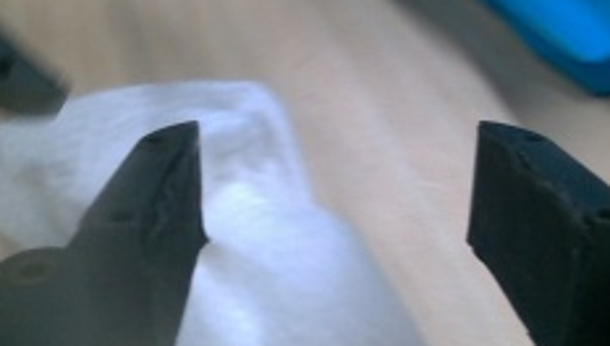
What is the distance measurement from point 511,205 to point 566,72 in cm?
11.9

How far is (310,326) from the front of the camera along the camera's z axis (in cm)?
13.3

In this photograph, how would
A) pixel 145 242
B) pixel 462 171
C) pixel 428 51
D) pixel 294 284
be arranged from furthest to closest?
1. pixel 428 51
2. pixel 462 171
3. pixel 294 284
4. pixel 145 242

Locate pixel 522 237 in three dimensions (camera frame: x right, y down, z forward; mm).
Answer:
(31, 9, 83)

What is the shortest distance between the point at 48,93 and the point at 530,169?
9.2cm

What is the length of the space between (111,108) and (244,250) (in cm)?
5.9

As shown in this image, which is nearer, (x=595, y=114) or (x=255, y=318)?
(x=255, y=318)

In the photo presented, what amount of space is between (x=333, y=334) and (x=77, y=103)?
0.313 ft

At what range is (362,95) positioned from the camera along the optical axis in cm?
19.4

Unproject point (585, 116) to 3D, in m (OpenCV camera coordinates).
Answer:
(0.089, -0.018, 0.181)

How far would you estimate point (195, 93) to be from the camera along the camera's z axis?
16.5cm

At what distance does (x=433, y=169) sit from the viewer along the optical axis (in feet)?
0.585

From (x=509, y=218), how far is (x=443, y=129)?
0.102 metres

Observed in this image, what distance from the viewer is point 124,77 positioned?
208 millimetres

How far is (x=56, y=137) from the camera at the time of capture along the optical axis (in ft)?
0.513

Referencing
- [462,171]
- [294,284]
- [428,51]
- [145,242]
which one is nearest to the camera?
[145,242]

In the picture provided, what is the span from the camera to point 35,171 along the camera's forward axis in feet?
0.504

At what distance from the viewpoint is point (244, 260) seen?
142 millimetres

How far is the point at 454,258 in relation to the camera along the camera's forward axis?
16.5cm

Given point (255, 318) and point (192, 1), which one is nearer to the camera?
point (255, 318)

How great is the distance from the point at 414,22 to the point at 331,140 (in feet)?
0.192

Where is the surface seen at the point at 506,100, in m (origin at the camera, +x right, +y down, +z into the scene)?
(0.066, -0.024, 0.187)
